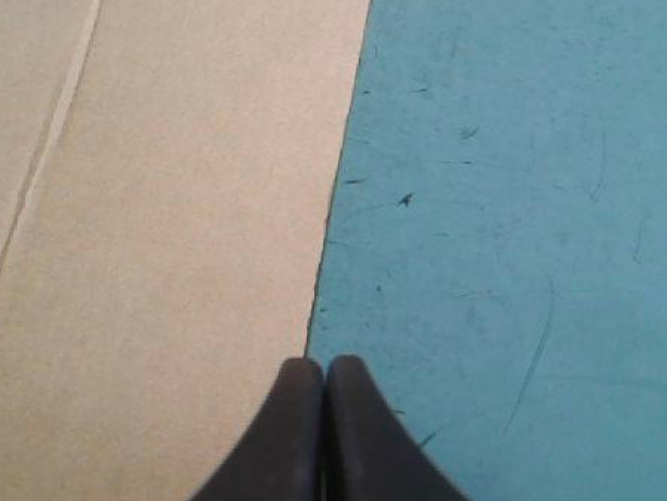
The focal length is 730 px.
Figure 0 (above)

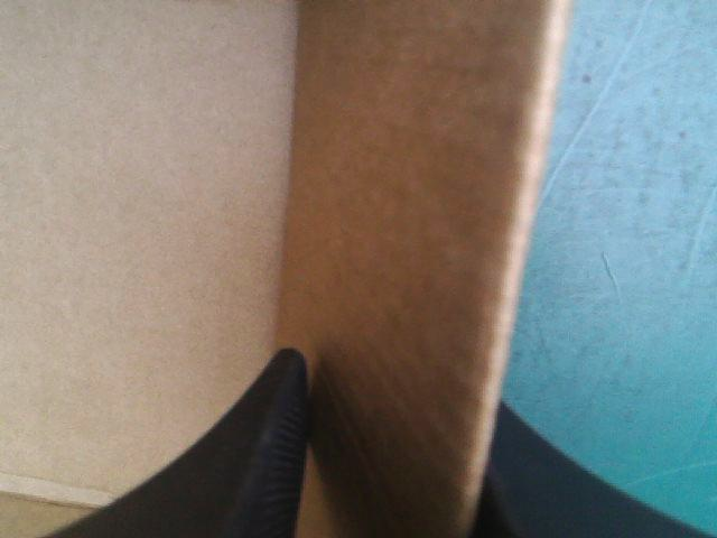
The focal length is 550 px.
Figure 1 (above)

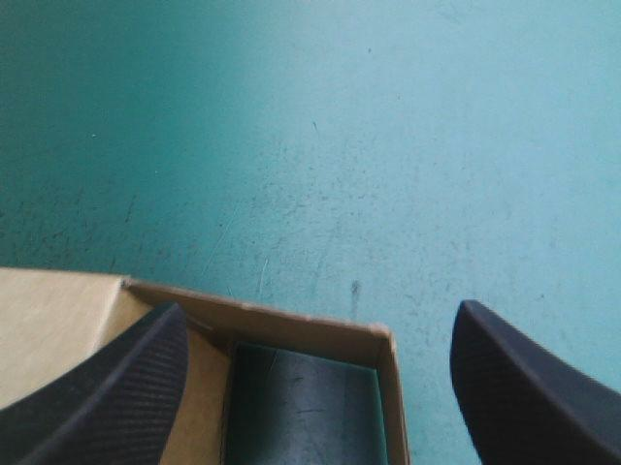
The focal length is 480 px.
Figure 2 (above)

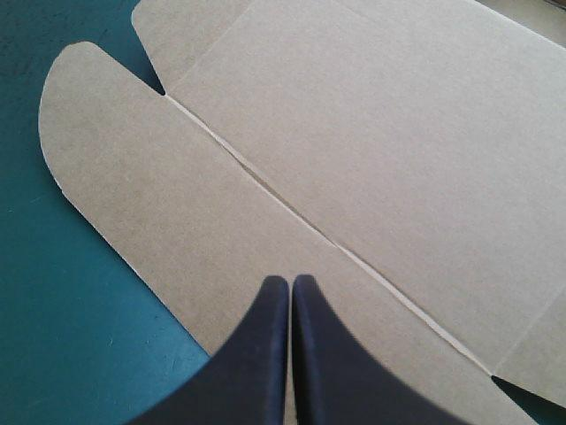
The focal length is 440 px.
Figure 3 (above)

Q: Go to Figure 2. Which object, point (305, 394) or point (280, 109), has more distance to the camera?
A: point (280, 109)
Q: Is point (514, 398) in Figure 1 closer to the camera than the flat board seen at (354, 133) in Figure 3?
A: yes
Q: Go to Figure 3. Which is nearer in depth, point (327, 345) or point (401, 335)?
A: point (327, 345)
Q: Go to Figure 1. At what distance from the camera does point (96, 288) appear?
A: 17.3 centimeters
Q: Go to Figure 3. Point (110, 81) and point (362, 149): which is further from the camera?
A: point (110, 81)
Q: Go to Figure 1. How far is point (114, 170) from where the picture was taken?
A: 16.5 centimeters
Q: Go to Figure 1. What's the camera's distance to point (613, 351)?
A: 17.2 centimeters
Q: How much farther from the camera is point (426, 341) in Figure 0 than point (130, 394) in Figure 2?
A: 14.5 centimeters
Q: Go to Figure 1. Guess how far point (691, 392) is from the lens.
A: 17.3 centimeters
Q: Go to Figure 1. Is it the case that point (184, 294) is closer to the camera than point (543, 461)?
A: no
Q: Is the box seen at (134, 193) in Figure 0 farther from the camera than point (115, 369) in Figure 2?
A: yes
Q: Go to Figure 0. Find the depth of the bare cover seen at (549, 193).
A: 24.8 centimeters
